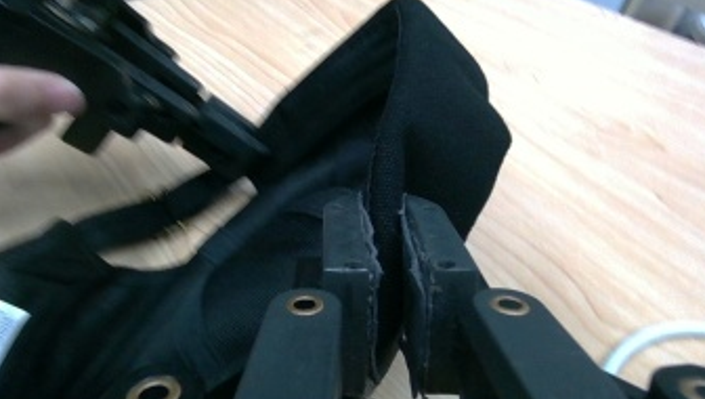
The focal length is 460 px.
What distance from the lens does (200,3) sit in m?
0.421

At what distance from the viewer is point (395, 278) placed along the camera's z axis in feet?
0.311

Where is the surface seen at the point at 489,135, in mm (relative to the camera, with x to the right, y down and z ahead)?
(49, -23, 165)

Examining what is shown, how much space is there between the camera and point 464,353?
75 mm

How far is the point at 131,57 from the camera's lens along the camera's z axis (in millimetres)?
206

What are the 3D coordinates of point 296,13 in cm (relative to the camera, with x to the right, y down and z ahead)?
(-5.1, -17.0, 41.7)

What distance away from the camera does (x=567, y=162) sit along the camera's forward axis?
29.6cm

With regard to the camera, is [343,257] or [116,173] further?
[116,173]

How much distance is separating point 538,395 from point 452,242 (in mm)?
37

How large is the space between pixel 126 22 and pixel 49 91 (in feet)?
0.200

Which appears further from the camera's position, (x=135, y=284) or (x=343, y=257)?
(x=135, y=284)

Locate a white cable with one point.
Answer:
(693, 334)

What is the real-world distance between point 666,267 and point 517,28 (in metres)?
0.266

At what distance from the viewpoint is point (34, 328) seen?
0.169 m

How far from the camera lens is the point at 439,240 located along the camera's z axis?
8.6cm

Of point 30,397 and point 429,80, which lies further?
point 30,397

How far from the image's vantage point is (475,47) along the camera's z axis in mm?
393

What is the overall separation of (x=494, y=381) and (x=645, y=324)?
0.650ft
